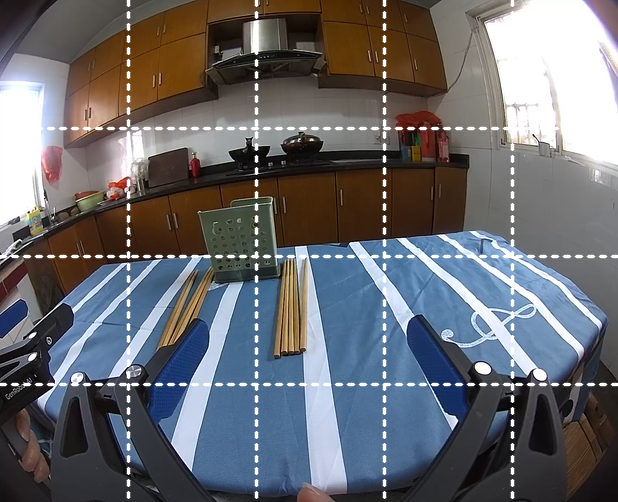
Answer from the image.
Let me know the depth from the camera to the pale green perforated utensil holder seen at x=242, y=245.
40.8 centimeters
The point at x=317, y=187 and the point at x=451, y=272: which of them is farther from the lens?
the point at x=317, y=187
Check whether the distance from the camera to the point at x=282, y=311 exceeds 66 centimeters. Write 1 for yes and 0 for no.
0
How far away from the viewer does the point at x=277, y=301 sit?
36.6 centimeters
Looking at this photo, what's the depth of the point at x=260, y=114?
174.7 centimeters
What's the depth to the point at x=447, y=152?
157.2 centimeters
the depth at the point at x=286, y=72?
155.1 centimeters
